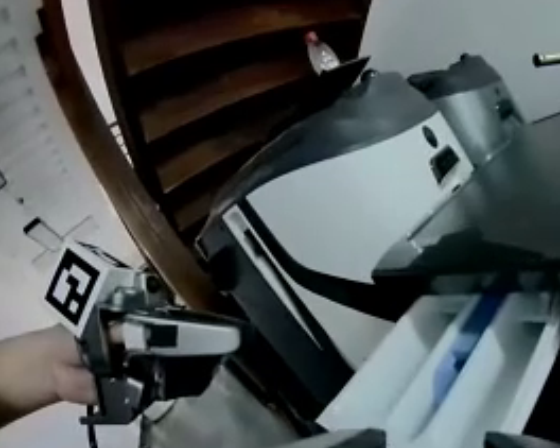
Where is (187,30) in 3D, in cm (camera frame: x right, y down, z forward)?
(-40.1, -73.3, 126.9)

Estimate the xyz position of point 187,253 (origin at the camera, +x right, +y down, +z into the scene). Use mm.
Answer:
(-439, 133, 1632)

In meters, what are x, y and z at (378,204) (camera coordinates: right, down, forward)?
(0.164, -0.036, 0.541)

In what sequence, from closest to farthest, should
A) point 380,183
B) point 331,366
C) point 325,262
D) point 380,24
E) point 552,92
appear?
point 380,183 → point 325,262 → point 331,366 → point 552,92 → point 380,24

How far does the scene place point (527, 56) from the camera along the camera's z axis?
1.108 metres

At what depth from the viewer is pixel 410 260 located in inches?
10.96

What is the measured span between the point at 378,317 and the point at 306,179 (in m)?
0.294

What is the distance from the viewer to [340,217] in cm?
57.1

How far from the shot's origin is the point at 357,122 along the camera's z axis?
21.99 inches

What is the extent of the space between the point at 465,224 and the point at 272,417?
2.122 meters

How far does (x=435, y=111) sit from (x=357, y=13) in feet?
4.144

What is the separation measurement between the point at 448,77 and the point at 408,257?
3.382 feet

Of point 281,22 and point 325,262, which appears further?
point 281,22

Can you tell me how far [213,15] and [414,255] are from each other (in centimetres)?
142.0

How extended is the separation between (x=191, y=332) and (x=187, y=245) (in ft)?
5.715

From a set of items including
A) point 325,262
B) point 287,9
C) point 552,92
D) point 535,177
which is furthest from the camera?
point 287,9

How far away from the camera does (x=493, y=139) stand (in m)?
0.963

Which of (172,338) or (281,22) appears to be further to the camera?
(281,22)

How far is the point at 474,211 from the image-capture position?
0.940 feet

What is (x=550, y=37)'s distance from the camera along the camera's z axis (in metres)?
0.987

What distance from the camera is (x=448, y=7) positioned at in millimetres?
1294

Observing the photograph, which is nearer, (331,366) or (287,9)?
(331,366)

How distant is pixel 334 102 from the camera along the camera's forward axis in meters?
0.607
